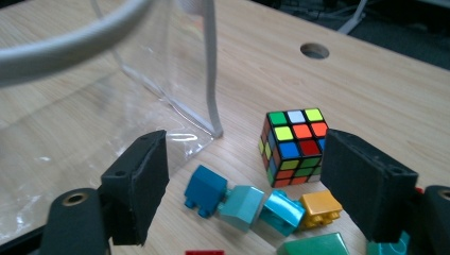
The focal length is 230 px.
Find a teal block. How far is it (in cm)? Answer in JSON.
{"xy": [241, 204], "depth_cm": 19.7}
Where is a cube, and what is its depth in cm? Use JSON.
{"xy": [293, 145], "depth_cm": 20.4}
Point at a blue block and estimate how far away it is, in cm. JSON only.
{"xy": [205, 190], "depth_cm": 20.8}
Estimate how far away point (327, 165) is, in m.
0.10
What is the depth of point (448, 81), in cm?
35.0
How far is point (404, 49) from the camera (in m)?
1.53
